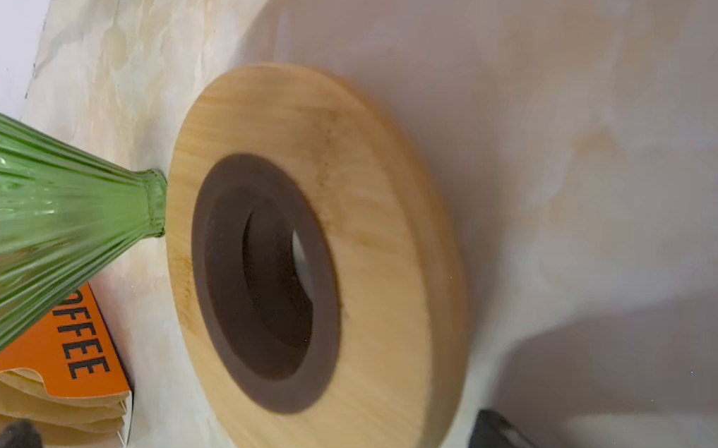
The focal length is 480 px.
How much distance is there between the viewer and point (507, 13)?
96 mm

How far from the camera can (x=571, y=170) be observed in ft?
0.312

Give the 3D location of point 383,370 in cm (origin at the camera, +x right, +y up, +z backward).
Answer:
(0.3, -2.6, -9.7)

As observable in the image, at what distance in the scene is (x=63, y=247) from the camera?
15.9cm

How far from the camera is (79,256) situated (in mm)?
167

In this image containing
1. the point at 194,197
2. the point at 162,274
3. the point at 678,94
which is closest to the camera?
the point at 678,94

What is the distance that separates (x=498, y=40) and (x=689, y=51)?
1.15 inches

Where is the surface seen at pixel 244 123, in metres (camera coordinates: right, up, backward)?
(-0.028, 0.023, -0.112)

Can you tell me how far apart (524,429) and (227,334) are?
7.2 cm

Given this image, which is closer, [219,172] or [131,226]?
[219,172]

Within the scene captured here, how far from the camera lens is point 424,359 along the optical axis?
90 millimetres

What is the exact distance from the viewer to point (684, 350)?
0.090 m

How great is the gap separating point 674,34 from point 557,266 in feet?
0.132

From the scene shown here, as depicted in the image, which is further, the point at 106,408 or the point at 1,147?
the point at 106,408

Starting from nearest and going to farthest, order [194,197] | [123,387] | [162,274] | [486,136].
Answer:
[486,136]
[194,197]
[162,274]
[123,387]

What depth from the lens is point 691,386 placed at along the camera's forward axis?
0.295ft

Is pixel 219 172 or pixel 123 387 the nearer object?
pixel 219 172

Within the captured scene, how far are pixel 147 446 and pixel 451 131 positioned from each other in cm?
25.0

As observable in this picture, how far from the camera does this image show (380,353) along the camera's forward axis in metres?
0.097

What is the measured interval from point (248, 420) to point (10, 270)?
0.091 m

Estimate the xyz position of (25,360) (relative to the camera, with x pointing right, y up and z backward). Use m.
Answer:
(-0.186, -0.073, -0.241)

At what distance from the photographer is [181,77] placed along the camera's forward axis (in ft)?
0.598

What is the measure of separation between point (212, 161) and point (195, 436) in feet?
0.481
